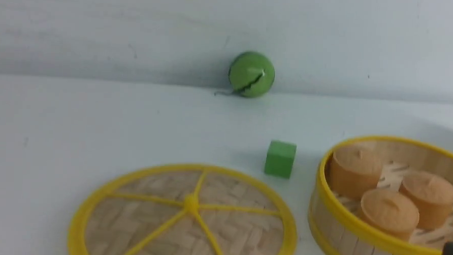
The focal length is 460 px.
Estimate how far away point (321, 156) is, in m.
0.65
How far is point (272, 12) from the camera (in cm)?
73.8
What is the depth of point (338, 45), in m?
0.79
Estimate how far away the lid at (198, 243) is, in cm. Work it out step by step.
Physical size ≈ 21.1 cm
Edges: (68, 243), (295, 243)
Size in the image = 295 - 68 = 227 px
Depth = focal length * physical size / size in the image = 460 * 21.1 / 227 = 42.8 cm
